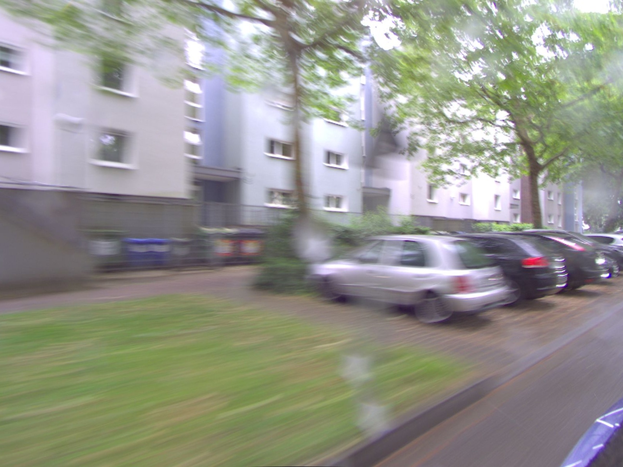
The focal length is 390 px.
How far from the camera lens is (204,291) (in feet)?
27.3

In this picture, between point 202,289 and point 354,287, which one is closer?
point 354,287

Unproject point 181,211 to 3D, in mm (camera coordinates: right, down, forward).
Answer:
(-5004, -819, 14686)

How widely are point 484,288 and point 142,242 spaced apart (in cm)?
1088

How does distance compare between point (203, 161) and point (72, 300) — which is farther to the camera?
point (203, 161)

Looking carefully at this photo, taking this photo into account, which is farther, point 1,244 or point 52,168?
point 52,168

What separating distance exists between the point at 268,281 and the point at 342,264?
1.94 metres

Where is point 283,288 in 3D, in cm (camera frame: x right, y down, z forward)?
(-61, 114, 834)

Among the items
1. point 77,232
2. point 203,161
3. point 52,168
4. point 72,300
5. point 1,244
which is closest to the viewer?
point 72,300

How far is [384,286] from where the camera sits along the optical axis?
6.90 meters

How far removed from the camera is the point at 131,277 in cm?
1094

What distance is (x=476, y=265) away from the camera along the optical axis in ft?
20.7

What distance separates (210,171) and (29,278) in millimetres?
11367

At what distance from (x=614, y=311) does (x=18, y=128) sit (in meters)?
18.3

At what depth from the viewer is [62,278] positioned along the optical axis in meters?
8.73

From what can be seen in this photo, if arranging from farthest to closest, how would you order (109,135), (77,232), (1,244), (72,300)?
1. (109,135)
2. (77,232)
3. (1,244)
4. (72,300)

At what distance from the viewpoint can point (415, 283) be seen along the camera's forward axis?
649 cm

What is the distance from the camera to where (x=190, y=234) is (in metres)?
15.0

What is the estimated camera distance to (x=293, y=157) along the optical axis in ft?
32.6

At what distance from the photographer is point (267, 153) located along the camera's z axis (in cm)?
2114

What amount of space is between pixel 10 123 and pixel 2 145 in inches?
33.2

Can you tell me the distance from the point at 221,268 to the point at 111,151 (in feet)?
21.4

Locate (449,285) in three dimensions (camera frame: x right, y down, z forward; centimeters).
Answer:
(215, 78, 609)
